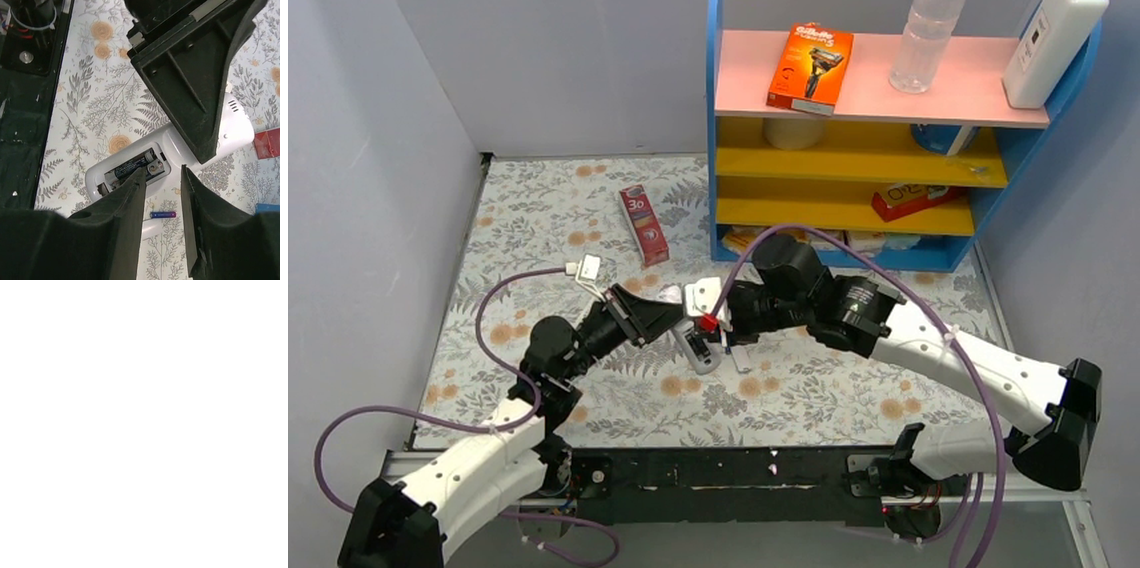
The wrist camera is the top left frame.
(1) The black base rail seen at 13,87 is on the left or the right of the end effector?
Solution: left
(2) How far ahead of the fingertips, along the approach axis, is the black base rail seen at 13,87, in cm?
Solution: 21.0 cm
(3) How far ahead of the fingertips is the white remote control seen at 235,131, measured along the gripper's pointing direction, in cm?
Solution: 3.2 cm
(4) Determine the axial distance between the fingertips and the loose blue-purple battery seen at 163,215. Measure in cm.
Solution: 7.2 cm
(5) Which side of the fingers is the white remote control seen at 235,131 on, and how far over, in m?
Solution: 0.052 m to the right
